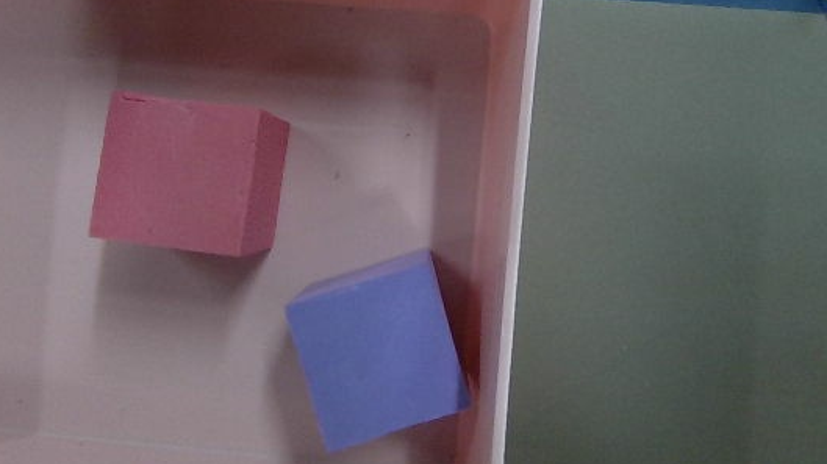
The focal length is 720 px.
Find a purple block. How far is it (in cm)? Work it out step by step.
Pixel: (369, 327)
Endpoints: (305, 372), (450, 328)
Apparent size = √((450 − 305)² + (372 − 328)²) = 152 px
Actual size ≈ 6.1 cm
Depth = focal length × actual size ÷ apparent size = 720 × 6.1 ÷ 152 = 28.9 cm
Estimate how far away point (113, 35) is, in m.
0.361
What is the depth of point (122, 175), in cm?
29.7
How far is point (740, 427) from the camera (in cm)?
34.9
